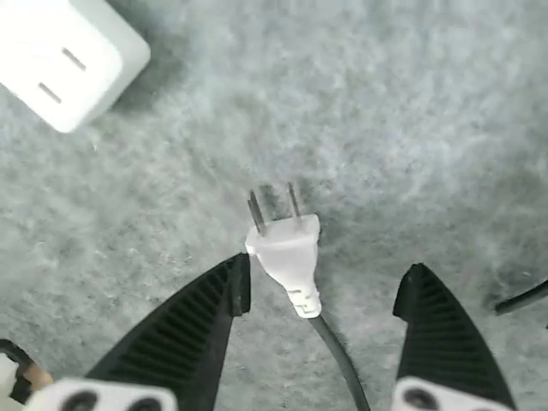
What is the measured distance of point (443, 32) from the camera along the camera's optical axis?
103mm

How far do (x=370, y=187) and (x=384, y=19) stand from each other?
0.05 m

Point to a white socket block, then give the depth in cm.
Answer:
(63,63), 9.6 cm

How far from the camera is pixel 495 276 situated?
14.0 cm

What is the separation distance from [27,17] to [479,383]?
0.13m

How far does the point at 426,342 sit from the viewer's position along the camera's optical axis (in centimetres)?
9.1

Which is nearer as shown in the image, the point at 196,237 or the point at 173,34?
the point at 173,34

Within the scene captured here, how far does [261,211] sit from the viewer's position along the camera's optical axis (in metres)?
0.14

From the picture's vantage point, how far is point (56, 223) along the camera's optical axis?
146mm

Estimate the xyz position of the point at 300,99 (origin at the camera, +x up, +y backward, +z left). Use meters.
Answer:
(0.032, -0.115, -0.005)

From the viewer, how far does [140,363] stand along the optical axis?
0.270ft

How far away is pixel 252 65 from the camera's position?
0.11 metres

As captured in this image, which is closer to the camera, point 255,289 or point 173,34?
point 173,34

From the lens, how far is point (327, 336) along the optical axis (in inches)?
6.32

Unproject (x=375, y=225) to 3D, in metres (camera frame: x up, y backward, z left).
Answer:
(-0.007, -0.134, -0.032)

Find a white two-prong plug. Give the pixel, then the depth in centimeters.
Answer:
[287, 247], 12.9 centimeters

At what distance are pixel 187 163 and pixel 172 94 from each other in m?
0.02

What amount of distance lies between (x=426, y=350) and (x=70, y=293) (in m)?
0.14

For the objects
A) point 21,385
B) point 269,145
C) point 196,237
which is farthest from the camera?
point 21,385
